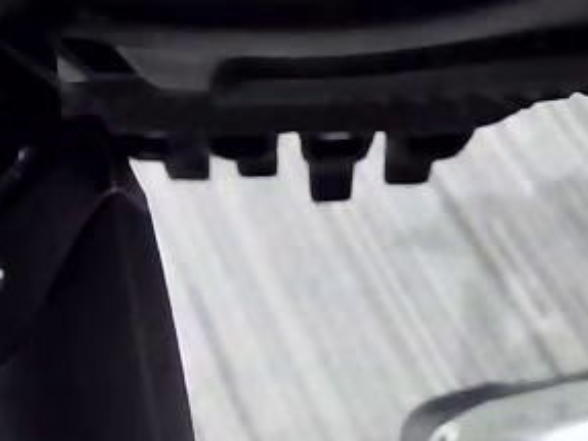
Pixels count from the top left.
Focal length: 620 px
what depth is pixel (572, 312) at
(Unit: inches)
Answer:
22 inches.
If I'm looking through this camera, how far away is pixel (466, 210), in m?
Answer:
0.59 meters.
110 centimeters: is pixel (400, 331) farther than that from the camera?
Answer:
No.
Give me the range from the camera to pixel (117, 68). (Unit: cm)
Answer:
6 centimeters.
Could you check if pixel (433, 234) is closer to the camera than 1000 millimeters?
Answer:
Yes.
